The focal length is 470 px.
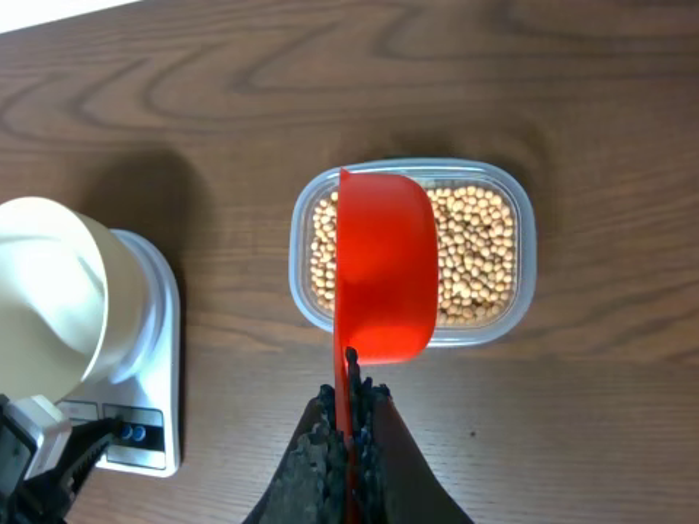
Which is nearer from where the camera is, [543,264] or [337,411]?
[337,411]

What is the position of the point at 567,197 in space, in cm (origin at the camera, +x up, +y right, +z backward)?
(4.8, 16.1, -35.4)

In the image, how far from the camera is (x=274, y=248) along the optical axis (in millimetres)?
415

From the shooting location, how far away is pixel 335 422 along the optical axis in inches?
3.05

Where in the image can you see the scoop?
(383, 270)

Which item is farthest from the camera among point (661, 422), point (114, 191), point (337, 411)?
point (114, 191)

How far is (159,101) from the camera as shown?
1.510ft

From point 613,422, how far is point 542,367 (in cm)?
5.9

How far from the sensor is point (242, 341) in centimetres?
41.8

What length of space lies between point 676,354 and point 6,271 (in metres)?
0.539

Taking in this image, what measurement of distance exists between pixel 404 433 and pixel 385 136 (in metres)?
0.347

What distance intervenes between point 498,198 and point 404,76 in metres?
0.151

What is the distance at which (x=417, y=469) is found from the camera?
6.5cm

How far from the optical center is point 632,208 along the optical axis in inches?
13.44

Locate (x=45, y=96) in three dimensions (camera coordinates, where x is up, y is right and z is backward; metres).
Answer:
(0.181, -0.332, -0.503)

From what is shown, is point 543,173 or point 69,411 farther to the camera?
point 69,411

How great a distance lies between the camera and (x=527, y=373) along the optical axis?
35.3cm

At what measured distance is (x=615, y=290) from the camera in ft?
1.119
